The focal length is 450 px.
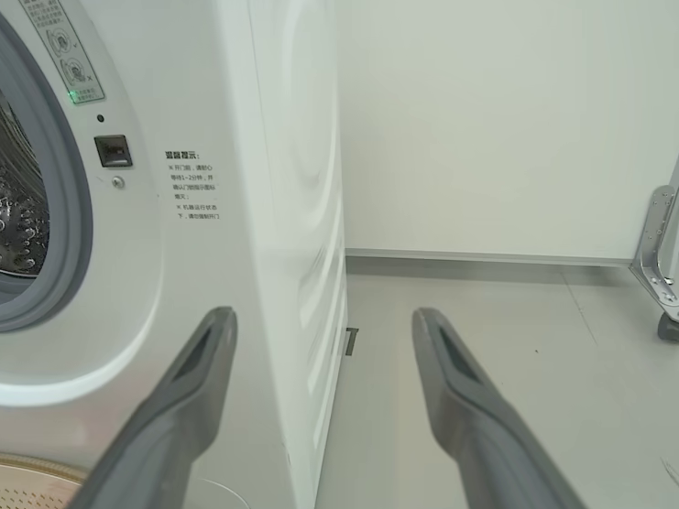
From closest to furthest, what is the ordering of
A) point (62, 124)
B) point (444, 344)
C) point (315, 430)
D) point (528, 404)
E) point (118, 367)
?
point (444, 344)
point (62, 124)
point (118, 367)
point (315, 430)
point (528, 404)

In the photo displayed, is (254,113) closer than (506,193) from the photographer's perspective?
Yes

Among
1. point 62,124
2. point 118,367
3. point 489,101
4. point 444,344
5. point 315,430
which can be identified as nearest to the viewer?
point 444,344

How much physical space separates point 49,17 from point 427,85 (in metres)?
0.627

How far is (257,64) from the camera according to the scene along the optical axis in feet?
0.979

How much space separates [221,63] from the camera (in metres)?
0.248

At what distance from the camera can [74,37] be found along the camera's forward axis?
262mm

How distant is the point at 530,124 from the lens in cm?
80.0

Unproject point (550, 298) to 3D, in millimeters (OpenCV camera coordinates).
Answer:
(418, 88, 925)

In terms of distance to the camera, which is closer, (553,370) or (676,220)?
(553,370)

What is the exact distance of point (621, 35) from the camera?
725mm

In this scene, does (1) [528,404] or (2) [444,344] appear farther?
(1) [528,404]

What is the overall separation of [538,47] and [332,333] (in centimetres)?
53.7

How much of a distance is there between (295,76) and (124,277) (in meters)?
0.220

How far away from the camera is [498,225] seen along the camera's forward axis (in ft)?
2.911

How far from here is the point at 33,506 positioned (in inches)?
17.20

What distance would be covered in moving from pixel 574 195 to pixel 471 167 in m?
0.189

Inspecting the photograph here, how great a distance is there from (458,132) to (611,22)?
9.98 inches

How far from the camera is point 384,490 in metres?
0.547

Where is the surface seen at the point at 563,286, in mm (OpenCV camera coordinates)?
(462, 65, 967)

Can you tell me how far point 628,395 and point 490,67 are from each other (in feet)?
1.818

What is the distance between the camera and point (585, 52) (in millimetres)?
742

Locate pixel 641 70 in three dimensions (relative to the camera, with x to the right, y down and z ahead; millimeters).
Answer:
(458, -278, 745)
